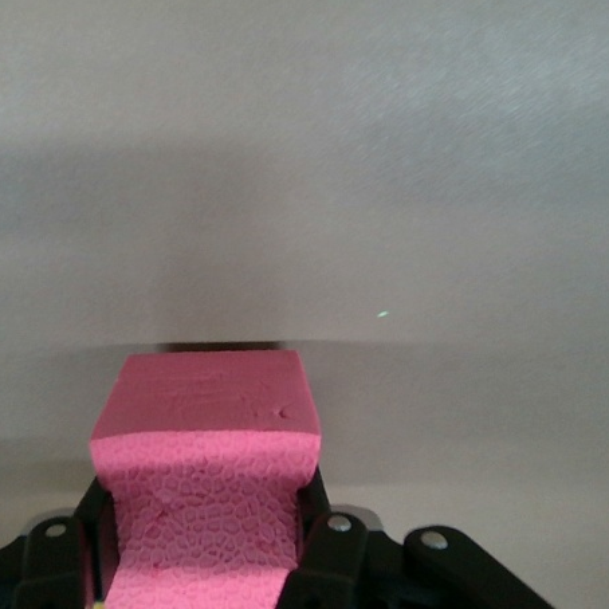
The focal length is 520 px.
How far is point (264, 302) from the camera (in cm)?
19.2
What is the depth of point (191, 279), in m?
0.191
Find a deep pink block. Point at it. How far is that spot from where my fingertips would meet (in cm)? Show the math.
Where the fingertips would meet: pixel (210, 478), depth ≈ 16.4 cm
Deep pink block: pixel (204, 447), depth ≈ 12.8 cm
Forward = object depth - fingertip depth = 12.8 - 16.4 = -3.6 cm
Right of the fingertips ≈ 0.1 cm
Down from the fingertips ≈ -2.1 cm
Total distance = √(forward² + right² + down²) = √((-3.6)² + 0.1² + (-2.1)²) = 4.2 cm
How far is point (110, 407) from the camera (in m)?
0.139
